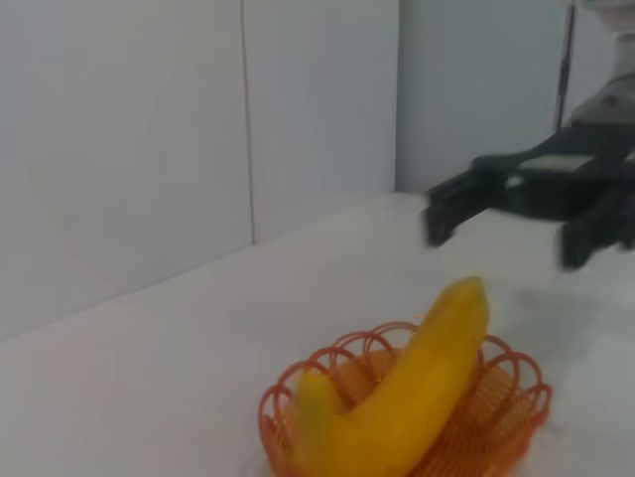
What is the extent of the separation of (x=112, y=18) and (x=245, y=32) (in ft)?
0.615

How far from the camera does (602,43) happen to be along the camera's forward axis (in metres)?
0.873

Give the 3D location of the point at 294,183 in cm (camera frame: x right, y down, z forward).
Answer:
(-2.3, -8.0, 83.3)

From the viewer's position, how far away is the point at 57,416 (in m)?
0.414

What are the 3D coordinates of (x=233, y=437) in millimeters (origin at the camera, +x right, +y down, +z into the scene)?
(-49, 125, 388)

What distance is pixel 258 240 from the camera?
2.594ft

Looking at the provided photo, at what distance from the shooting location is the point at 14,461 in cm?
36.8

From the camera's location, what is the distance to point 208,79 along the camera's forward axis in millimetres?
664

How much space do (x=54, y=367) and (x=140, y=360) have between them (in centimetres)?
6.6

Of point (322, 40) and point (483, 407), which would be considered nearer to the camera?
point (483, 407)

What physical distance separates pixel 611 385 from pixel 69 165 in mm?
475

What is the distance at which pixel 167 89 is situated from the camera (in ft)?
2.026

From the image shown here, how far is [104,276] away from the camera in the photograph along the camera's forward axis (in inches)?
23.36

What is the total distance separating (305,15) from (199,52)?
0.665ft

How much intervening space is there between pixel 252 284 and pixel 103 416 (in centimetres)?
25.8

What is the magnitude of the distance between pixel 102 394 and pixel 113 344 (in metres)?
0.082

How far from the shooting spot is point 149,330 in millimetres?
544

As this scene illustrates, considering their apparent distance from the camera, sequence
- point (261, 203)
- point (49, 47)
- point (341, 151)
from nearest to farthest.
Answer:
point (49, 47) < point (261, 203) < point (341, 151)

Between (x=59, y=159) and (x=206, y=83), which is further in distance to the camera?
(x=206, y=83)

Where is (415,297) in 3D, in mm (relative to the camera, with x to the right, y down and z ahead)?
(105, 57, 608)

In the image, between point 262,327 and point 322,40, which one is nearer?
point 262,327

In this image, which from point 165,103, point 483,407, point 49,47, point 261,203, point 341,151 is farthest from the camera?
point 341,151

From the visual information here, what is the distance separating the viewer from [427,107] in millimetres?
1044
